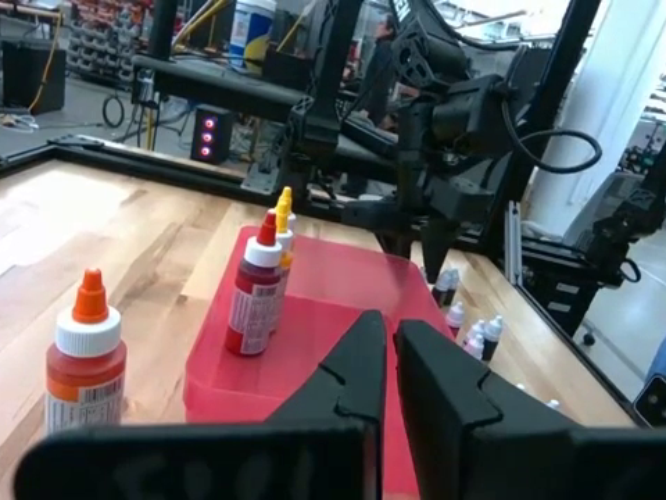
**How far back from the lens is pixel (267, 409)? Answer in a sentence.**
Measured from the camera, pixel (267, 409) is 26.7 cm away.

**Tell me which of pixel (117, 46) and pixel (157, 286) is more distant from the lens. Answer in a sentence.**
Ranking pixel (117, 46) and pixel (157, 286) by depth, the farther comes out as pixel (117, 46).

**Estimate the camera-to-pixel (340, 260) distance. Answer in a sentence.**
Measured from the camera, pixel (340, 260) is 50.1 cm away.

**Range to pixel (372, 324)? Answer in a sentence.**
In camera coordinates, pixel (372, 324) has a depth of 9.4 cm.

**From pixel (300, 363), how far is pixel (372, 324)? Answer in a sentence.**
The distance of pixel (300, 363) from pixel (372, 324) is about 31.8 cm.

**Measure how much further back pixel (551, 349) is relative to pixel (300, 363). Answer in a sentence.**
Pixel (551, 349) is more remote from the camera than pixel (300, 363) by 15.0 cm.

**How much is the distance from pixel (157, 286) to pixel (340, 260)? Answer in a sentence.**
distance from pixel (157, 286) to pixel (340, 260) is roughly 19.5 cm

